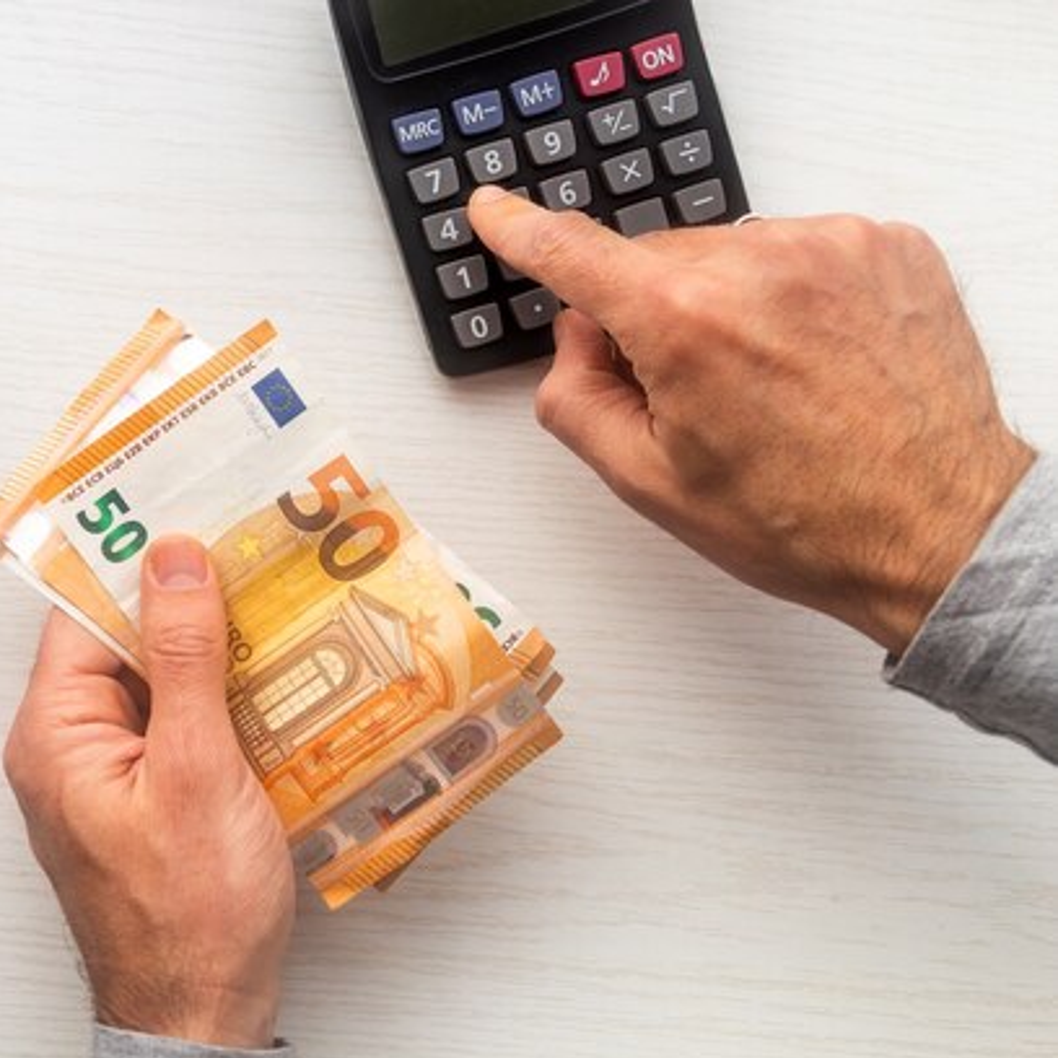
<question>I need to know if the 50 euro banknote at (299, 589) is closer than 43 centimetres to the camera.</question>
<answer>no</answer>
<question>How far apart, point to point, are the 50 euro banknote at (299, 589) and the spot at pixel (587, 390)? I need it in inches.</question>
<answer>Measured point to point, the 50 euro banknote at (299, 589) and the spot at pixel (587, 390) are 3.5 inches apart.</answer>
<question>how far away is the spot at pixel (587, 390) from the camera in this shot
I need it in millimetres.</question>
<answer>Relative to the camera, the spot at pixel (587, 390) sits at a depth of 571 millimetres.</answer>
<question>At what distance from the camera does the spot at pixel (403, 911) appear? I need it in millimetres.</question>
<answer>The estimated depth of the spot at pixel (403, 911) from the camera is 605 millimetres.</answer>
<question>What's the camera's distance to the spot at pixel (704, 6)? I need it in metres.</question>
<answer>The estimated depth of the spot at pixel (704, 6) from the camera is 0.594 metres.</answer>
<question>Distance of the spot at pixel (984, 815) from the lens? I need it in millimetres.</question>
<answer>From where the picture was taken, the spot at pixel (984, 815) is about 599 millimetres away.</answer>
